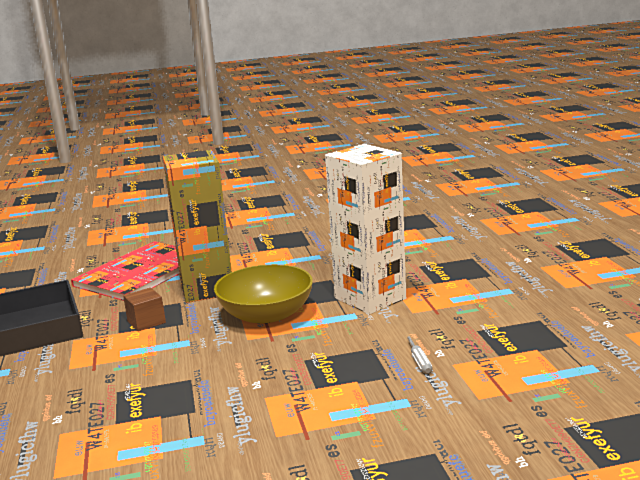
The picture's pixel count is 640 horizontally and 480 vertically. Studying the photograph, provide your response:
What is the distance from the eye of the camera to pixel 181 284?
122.0 cm

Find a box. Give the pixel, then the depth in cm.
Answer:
(367, 226), 105.4 cm

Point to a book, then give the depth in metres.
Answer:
[131,271], 1.268 metres

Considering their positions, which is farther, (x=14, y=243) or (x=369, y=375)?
(x=14, y=243)

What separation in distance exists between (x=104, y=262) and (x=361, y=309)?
0.48m

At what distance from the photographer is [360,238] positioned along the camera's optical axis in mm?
1065

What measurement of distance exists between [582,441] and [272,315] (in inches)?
16.71

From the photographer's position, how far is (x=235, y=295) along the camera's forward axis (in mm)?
1143

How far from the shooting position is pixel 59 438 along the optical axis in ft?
2.86

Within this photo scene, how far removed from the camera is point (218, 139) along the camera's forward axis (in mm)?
2051

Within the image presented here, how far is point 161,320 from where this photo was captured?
43.75 inches

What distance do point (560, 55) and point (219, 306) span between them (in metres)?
2.24

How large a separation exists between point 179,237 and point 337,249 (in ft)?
0.73

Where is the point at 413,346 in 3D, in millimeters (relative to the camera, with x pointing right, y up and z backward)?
(114, -130, -989)

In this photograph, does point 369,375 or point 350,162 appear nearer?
point 369,375

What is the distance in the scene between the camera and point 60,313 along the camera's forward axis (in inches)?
45.74

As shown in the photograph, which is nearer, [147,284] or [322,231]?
[147,284]

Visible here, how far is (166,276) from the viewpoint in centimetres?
125.5

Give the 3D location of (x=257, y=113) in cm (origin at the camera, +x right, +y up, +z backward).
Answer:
(-18.4, 37.3, -238.3)
